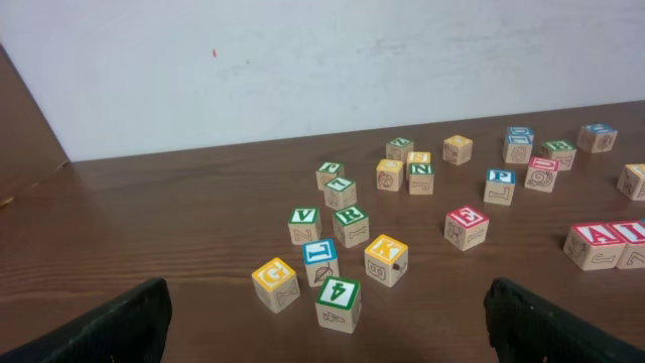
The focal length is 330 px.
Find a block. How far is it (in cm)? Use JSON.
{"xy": [274, 277], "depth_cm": 28.6}
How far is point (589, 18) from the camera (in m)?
0.523
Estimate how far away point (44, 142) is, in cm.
59.9
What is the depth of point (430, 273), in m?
0.309
